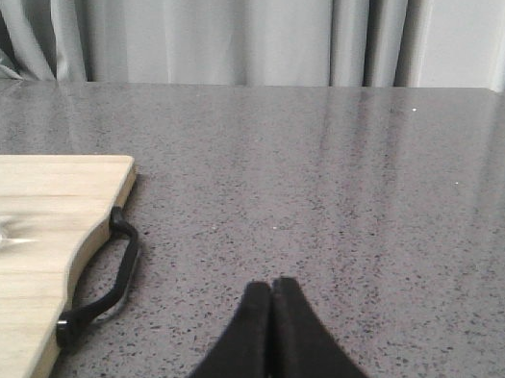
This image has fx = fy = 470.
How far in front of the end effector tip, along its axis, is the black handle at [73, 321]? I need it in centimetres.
7.5cm
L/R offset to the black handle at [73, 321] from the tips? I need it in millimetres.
left by 88mm
